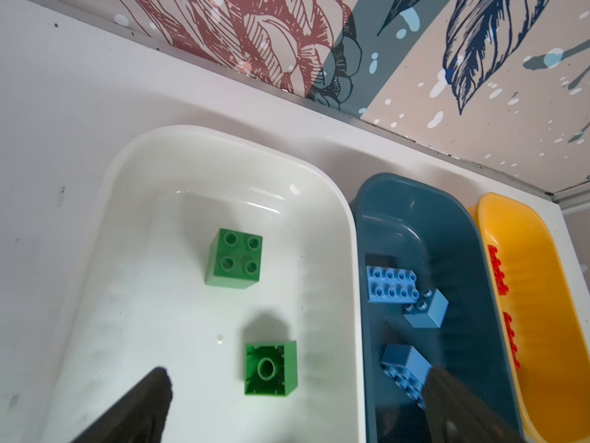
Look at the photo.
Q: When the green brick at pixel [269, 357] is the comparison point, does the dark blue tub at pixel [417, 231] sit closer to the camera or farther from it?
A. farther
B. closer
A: A. farther
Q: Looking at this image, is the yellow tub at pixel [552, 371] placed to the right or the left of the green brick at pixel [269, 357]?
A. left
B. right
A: B. right
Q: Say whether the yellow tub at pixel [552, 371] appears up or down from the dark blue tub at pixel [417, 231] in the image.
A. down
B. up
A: A. down
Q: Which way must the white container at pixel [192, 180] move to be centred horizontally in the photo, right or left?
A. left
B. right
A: B. right
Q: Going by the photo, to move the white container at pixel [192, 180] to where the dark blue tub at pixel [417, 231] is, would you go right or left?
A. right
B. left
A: A. right
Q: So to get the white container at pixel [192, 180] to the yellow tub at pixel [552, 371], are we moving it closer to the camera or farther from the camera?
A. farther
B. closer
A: A. farther
